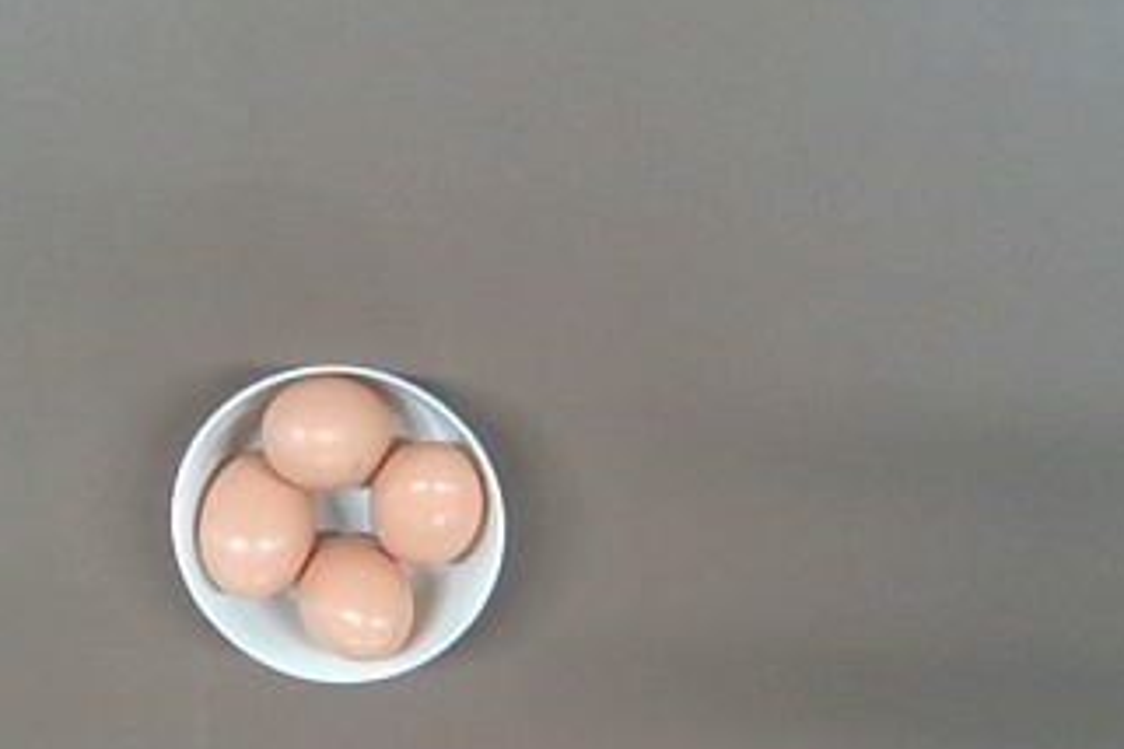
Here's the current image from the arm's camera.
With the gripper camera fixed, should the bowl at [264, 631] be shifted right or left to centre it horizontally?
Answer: Right
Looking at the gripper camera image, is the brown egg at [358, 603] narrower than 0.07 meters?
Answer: Yep
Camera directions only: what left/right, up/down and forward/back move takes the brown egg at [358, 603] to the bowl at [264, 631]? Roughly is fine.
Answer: 0.04 meters to the left, 0.01 meters down, 0.01 meters forward
